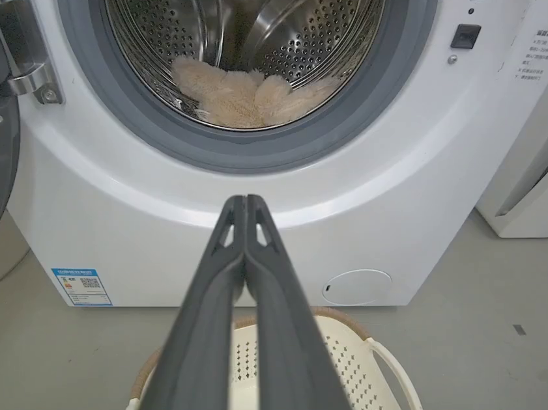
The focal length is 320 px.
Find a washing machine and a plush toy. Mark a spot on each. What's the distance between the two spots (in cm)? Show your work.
Washing machine: pixel (15, 110), depth: about 29.8 cm
Plush toy: pixel (247, 101), depth: about 47.1 cm
Gap in the image plane: about 22.3 cm
Depth gap = 47.1 - 29.8 = 17.3 cm
Distance = sqrt(gap in the image plane^2 + depth gap^2) = sqrt(22.3^2 + 17.3^2) = 28.2 cm
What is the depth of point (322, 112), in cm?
41.5
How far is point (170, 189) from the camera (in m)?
0.41
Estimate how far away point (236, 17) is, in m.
0.62
